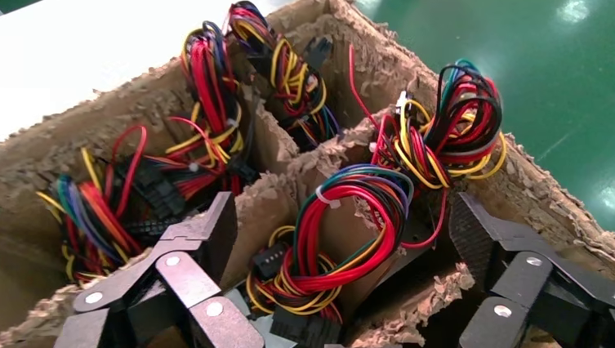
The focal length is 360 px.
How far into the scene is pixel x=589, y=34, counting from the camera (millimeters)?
about 1300 mm
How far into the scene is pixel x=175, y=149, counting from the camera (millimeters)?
about 234 mm
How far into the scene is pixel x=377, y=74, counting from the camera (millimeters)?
about 242 mm
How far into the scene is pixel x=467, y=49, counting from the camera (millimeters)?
about 1345 mm
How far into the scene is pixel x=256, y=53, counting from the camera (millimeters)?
about 231 mm
